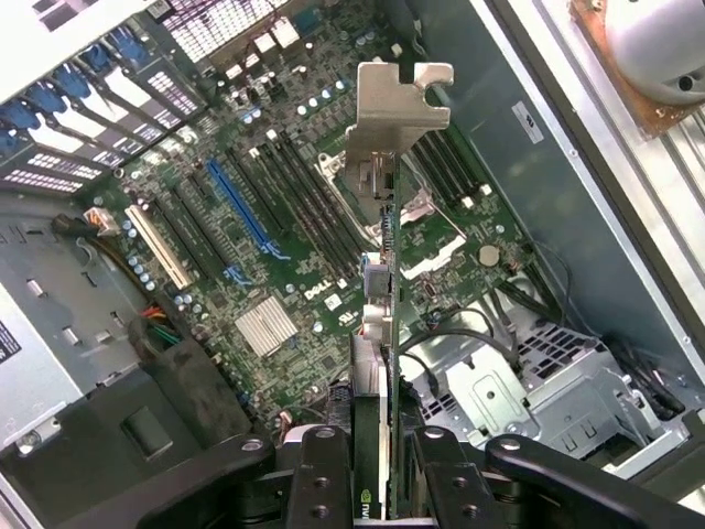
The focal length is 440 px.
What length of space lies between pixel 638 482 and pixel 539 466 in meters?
0.247

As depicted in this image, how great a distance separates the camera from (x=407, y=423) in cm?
12.1

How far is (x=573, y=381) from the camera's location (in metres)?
0.336

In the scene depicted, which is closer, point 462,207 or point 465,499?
point 465,499

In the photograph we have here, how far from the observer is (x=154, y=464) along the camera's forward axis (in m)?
0.269

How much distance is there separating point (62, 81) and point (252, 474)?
28.6cm

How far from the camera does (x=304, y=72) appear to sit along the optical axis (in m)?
0.388

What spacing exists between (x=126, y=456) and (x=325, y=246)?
0.226 metres

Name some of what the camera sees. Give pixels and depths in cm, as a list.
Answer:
- motherboard (275, 276): 40.3 cm

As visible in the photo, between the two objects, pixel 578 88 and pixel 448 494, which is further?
pixel 578 88

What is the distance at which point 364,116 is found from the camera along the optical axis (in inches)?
4.43

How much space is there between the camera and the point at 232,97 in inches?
15.26

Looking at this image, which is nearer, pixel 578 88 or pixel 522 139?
pixel 522 139

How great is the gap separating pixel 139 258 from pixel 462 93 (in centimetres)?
31.9

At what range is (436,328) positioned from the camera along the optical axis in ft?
1.339

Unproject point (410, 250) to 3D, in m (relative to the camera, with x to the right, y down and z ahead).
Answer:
(0.055, -0.018, 0.406)

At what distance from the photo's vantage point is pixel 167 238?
398mm

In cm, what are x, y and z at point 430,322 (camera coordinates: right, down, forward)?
(7.2, 4.8, 39.7)
